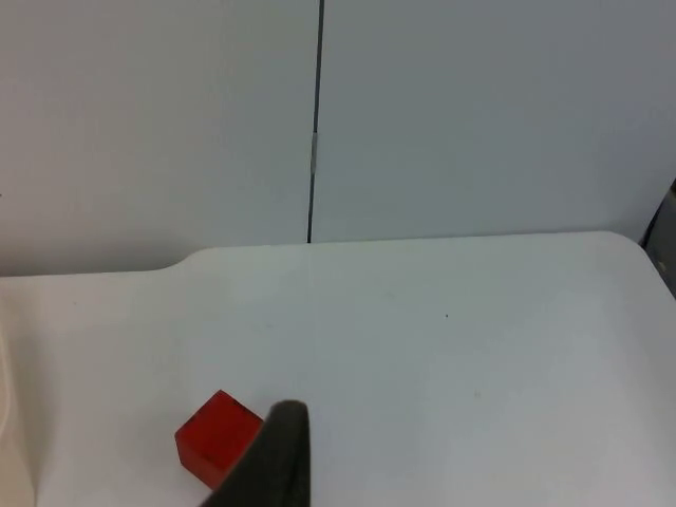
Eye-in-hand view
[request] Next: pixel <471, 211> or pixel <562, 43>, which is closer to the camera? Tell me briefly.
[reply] That would be pixel <562, 43>.
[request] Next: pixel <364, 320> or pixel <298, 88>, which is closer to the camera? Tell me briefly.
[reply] That would be pixel <298, 88>.
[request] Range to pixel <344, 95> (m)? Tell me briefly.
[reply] 0.561 m, roughly.
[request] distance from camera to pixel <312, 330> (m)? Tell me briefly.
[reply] The depth is 0.621 m.
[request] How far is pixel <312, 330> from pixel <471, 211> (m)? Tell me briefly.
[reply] The distance is about 0.221 m.
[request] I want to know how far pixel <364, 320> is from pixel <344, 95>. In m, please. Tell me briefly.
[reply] Around 0.216 m.
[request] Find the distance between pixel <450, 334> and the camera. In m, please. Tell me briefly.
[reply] 0.629 m or so.
